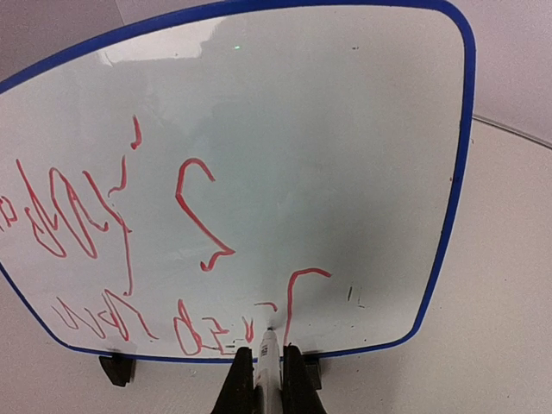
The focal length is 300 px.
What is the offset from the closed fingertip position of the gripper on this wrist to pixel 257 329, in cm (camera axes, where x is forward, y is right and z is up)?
(7.8, -0.9, -2.2)

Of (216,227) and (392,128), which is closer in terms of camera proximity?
(392,128)

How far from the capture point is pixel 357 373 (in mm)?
195

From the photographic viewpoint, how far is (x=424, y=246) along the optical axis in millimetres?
135

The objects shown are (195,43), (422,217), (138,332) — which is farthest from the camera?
(138,332)

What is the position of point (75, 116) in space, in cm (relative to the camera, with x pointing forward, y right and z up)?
(10.4, -8.3, 4.0)

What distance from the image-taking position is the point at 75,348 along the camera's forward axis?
0.21m

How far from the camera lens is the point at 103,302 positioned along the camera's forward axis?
16.8 cm

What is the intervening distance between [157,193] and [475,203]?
1.007 ft

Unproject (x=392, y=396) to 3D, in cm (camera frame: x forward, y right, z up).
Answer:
(18.0, 9.2, -13.9)

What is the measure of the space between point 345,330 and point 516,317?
0.18 m

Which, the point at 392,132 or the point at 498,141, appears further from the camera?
the point at 498,141

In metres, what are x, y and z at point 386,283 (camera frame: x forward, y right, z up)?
(0.149, 0.063, -0.039)

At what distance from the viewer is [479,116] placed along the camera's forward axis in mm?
374

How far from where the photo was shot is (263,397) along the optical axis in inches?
2.82

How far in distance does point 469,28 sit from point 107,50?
0.14m

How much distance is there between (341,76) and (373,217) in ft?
0.21

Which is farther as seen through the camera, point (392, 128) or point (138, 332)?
point (138, 332)

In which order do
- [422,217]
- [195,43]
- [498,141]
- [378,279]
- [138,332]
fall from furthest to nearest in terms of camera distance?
1. [498,141]
2. [138,332]
3. [378,279]
4. [422,217]
5. [195,43]

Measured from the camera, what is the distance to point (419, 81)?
0.309ft

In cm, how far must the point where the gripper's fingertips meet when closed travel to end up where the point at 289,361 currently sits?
1.5

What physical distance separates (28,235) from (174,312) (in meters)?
0.11

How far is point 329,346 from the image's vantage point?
182 mm

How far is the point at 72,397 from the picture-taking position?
196 millimetres

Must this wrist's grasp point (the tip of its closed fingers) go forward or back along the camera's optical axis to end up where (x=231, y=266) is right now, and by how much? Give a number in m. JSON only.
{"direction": "forward", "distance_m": 0.051}

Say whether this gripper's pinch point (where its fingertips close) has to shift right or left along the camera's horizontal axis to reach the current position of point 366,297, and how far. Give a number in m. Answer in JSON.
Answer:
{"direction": "right", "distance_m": 0.052}

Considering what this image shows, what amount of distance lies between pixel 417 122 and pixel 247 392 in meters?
0.11
